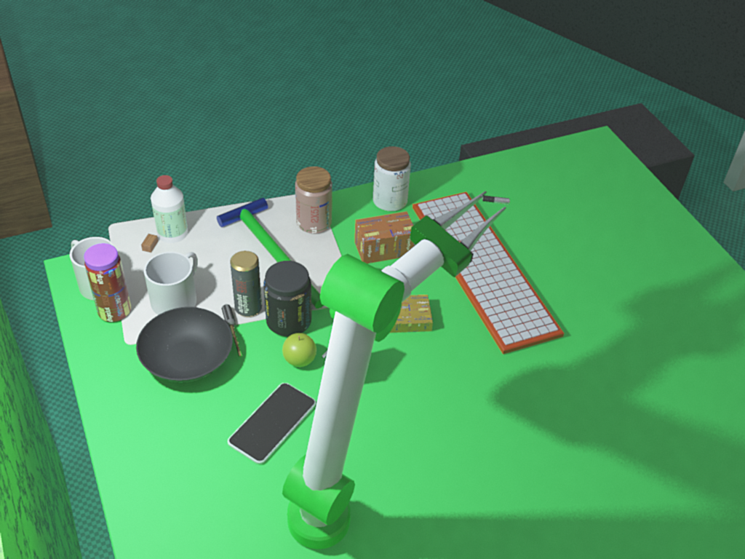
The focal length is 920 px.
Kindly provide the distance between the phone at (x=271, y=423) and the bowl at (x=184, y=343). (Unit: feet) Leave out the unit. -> 0.8
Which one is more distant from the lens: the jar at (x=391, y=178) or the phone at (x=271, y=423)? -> jar
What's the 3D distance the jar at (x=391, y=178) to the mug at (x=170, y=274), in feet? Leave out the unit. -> 1.6
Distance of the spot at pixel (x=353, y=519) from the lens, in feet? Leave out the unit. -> 4.8
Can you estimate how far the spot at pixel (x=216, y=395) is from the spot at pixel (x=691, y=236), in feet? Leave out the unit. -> 3.5
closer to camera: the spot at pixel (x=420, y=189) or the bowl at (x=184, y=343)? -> bowl at (x=184, y=343)
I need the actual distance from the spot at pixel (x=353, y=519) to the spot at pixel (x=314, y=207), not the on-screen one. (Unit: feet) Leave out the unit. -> 2.2
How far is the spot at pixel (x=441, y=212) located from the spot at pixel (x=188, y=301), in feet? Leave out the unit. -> 1.9
